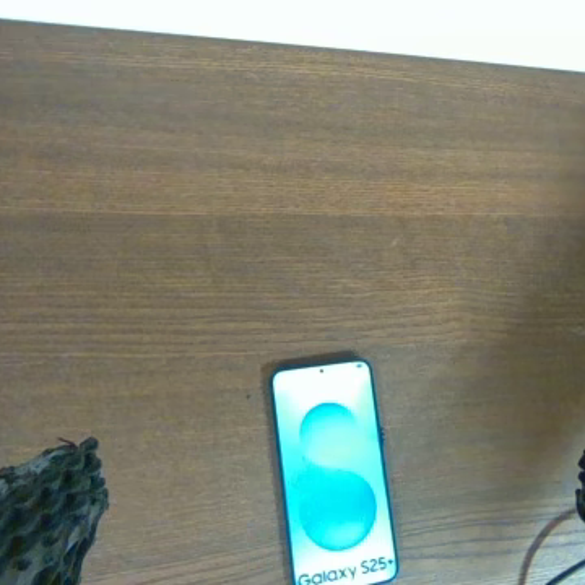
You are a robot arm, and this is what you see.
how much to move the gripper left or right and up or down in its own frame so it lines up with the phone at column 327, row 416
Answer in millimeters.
Shift 17 mm left and 176 mm down.
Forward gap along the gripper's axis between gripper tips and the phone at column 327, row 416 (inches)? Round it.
The phone at column 327, row 416: 9 in.
